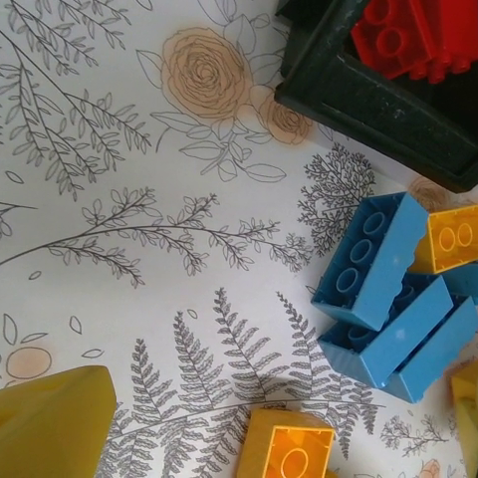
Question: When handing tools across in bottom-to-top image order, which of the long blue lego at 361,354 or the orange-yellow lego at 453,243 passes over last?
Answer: the orange-yellow lego

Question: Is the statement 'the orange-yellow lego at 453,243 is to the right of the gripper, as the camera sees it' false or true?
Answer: true

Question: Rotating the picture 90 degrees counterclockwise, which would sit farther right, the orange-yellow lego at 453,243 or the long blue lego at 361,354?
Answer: the long blue lego

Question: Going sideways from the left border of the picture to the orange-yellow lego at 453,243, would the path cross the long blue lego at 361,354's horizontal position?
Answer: yes

